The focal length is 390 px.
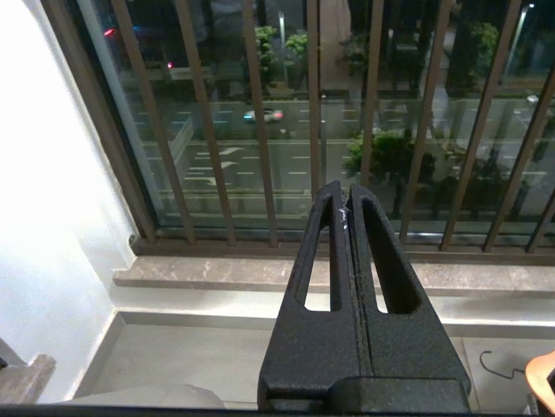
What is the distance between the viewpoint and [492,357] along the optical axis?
1159 millimetres

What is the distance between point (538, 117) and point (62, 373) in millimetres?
1387

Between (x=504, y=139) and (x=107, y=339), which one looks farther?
(x=107, y=339)

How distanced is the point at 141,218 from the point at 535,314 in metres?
1.237

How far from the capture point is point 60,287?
1.099m

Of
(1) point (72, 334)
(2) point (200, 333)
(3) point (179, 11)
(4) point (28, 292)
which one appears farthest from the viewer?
(2) point (200, 333)

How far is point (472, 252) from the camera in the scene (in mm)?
1085

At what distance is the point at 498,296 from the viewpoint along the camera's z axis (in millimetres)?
1058

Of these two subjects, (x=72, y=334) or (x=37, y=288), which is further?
(x=72, y=334)

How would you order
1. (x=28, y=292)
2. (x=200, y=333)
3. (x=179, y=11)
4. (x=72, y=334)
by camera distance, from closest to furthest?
(x=179, y=11), (x=28, y=292), (x=72, y=334), (x=200, y=333)

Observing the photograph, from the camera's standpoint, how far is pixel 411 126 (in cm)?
88.7

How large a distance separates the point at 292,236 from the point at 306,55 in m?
0.536

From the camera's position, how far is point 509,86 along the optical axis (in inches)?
31.14

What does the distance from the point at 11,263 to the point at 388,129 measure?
3.075 feet

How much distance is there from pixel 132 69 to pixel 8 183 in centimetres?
37.7

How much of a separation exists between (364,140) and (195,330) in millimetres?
858

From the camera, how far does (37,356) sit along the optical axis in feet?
3.410

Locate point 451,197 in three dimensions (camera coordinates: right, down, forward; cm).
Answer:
(47.2, -3.1, 101.1)

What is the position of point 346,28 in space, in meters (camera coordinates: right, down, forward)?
(0.140, -0.359, 0.766)

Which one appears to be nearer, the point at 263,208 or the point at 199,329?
the point at 263,208

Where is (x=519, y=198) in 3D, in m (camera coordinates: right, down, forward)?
(0.654, -0.028, 0.991)

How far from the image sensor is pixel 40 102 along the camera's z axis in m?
0.882

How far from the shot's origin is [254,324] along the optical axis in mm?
1294
